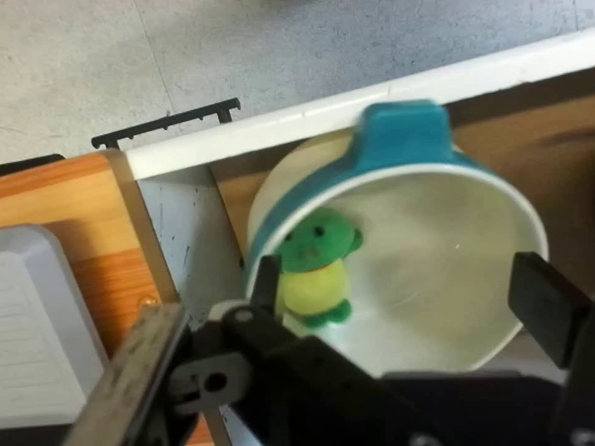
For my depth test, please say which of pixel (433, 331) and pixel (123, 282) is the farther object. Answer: Pixel (433, 331).
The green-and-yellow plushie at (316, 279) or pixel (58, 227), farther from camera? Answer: The green-and-yellow plushie at (316, 279).
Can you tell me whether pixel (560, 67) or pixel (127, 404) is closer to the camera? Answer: Pixel (127, 404).
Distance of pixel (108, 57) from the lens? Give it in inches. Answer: 29.0 inches.
